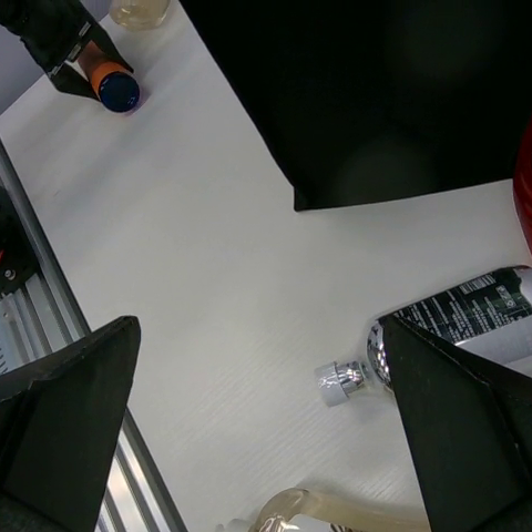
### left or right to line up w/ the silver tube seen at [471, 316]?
right

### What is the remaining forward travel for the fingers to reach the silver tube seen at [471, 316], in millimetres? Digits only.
78

